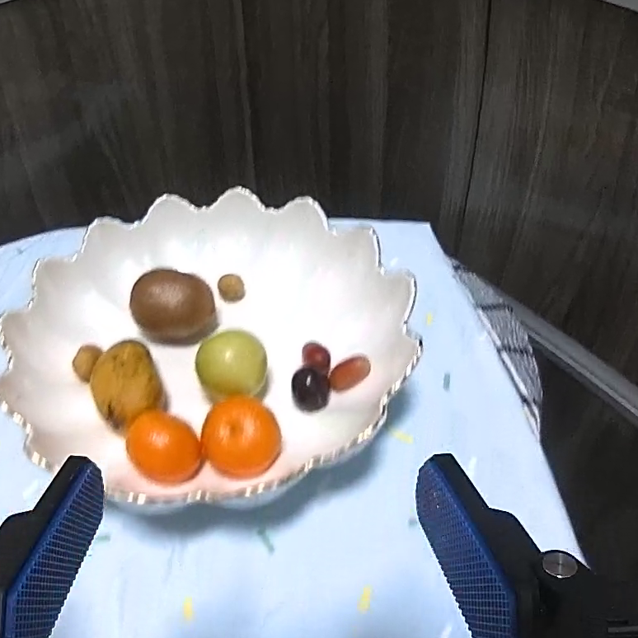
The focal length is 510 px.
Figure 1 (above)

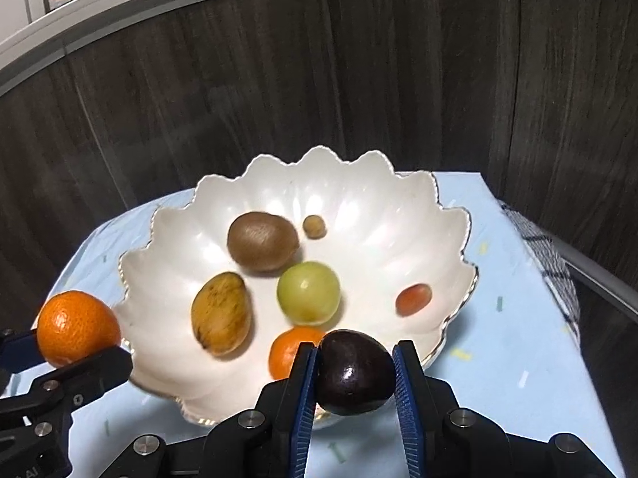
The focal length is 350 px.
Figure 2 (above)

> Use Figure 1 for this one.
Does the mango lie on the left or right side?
Left.
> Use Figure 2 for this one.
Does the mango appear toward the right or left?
Left.
